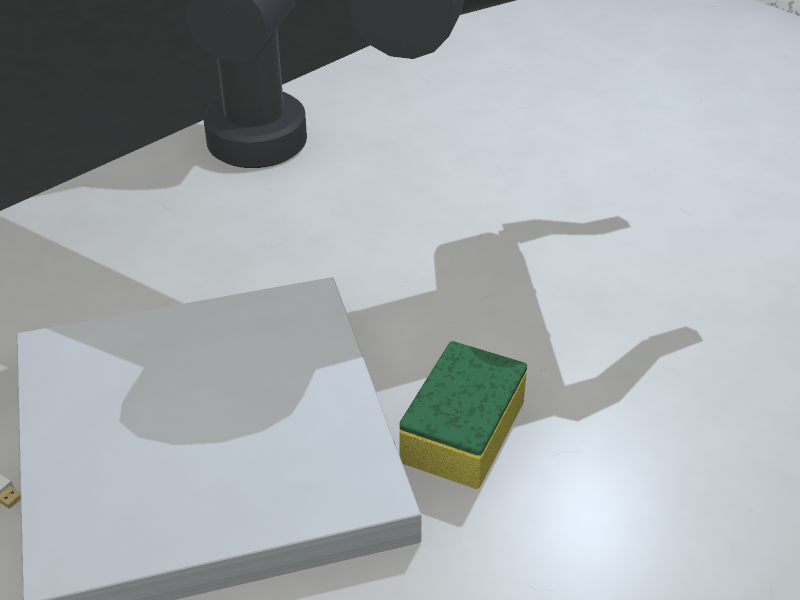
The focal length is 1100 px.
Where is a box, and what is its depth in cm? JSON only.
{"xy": [203, 448], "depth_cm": 73.1}
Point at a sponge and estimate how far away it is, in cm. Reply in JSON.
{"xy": [462, 414], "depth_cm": 73.8}
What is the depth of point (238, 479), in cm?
71.1
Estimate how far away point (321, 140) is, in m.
1.073
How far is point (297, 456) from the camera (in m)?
0.725
